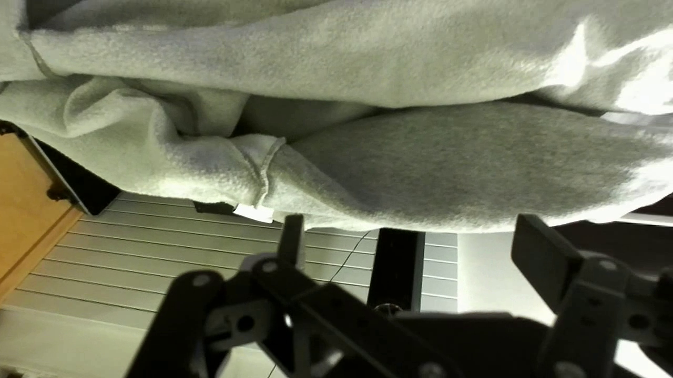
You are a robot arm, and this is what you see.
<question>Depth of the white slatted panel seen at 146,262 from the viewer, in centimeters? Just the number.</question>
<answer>153.8</answer>
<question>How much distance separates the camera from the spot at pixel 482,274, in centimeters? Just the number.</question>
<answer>138.7</answer>
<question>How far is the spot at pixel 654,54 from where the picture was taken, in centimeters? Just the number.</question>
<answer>25.7</answer>
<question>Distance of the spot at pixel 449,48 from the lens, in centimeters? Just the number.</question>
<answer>28.5</answer>
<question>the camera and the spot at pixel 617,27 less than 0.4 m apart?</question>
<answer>Yep.</answer>
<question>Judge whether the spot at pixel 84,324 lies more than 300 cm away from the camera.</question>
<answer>Nope.</answer>
